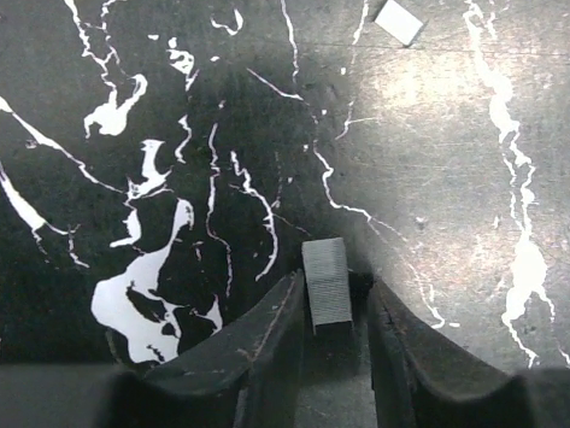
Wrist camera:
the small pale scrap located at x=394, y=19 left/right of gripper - right
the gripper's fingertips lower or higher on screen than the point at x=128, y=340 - higher
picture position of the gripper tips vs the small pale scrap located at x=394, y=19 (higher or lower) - lower
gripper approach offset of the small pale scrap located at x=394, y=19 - 2.0 inches
